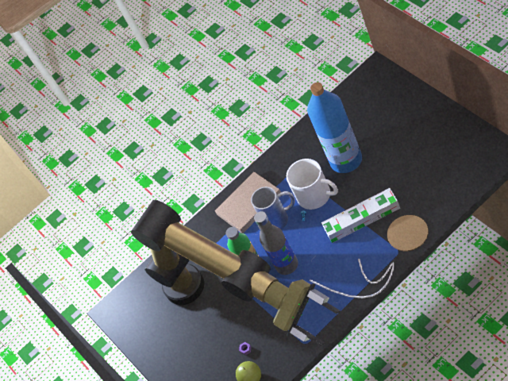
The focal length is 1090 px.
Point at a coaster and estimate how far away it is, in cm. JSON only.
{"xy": [407, 232], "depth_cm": 270.4}
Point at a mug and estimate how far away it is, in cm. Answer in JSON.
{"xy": [309, 184], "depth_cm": 287.5}
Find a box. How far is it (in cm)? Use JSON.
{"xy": [241, 203], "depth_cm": 288.6}
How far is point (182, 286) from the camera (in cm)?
276.0
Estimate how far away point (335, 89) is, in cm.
303.6
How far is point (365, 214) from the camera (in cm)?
273.1
